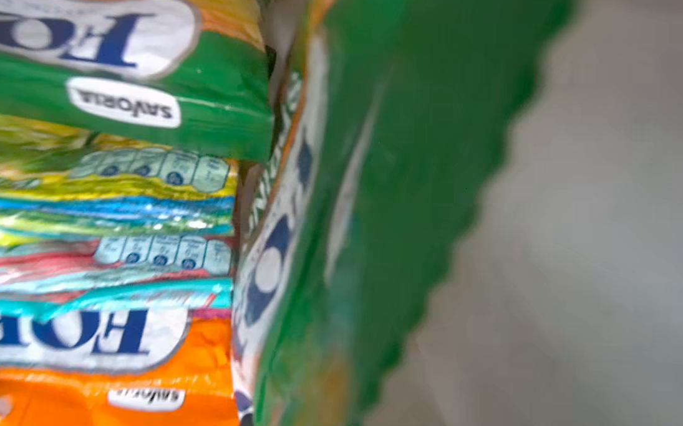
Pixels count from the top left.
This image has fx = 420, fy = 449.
Give the 3D distance separating the spot at (60, 136) and the spot at (179, 284).

It's about 5.6cm.

The spot at (75, 65) and the spot at (221, 65): distance?

Somewhere around 3.3cm.

i need the depth for the spot at (20, 213)

It's about 9.2cm away.

